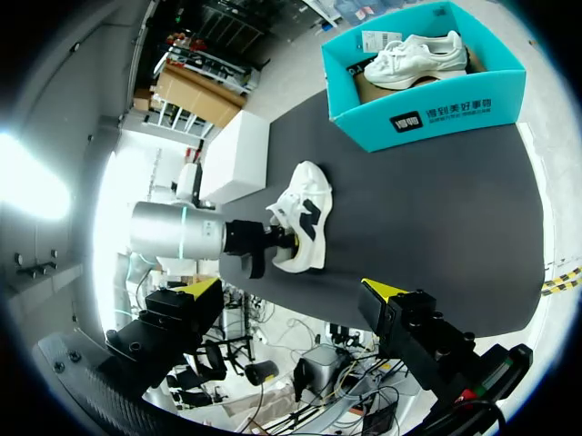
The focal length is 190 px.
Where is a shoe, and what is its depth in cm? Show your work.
Pixel: (302, 209)
Opposite edges: (290, 271), (305, 161)
Apparent span = √((305 − 290)² + (271 − 161)²) = 111 px
True span ≈ 27.8 cm
Distance = focal length × true span / apparent span = 190 × 27.8 / 111 = 47.6 cm
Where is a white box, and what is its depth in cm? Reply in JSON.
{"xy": [235, 163], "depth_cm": 62.1}
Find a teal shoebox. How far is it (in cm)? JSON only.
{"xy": [393, 127], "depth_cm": 30.1}
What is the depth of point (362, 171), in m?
0.427
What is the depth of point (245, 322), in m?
1.869
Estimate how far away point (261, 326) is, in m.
1.772
